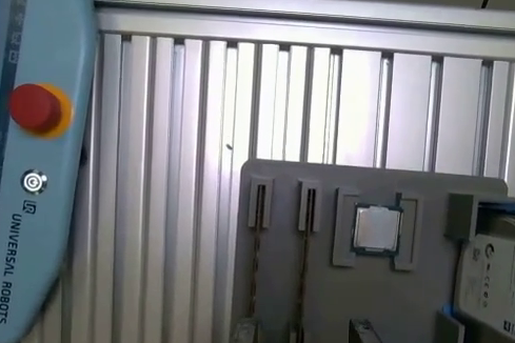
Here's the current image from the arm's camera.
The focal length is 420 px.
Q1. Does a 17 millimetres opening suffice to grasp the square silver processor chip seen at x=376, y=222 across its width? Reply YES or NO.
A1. NO.

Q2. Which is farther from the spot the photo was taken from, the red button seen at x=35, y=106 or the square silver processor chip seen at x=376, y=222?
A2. The square silver processor chip, by depth.

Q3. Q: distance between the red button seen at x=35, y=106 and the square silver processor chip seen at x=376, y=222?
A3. I'd say 24.2 centimetres.

